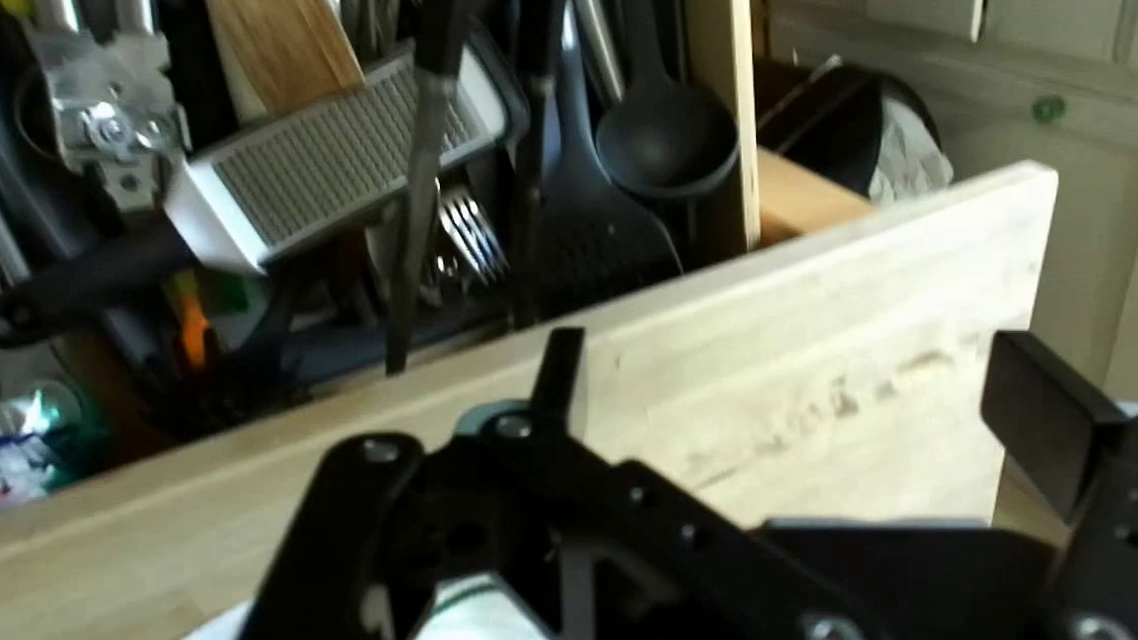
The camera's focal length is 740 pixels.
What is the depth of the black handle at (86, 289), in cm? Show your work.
Real size ≈ 2.7 cm
Edge pixels: (71, 259), (97, 312)
Size in the image = √((97 - 71)² + (312 - 259)²) = 59 px
Depth = focal length × real size / size in the image = 740 × 2.7 / 59 = 33.9 cm
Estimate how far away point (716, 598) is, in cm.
7.3
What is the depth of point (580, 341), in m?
0.148
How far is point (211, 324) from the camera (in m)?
0.396
